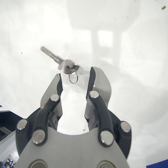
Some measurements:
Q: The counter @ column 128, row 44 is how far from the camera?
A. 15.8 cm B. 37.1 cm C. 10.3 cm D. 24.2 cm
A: C.
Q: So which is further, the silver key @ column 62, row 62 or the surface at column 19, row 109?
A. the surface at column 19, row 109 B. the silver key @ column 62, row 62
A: A.
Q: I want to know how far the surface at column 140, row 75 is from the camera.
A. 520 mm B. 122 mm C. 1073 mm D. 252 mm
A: B.
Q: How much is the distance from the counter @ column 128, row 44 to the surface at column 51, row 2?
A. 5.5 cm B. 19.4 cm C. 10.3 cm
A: C.
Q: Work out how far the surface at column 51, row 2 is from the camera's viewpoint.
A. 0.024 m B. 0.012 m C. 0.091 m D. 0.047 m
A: C.
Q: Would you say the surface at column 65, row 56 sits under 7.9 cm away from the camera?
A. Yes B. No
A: B.
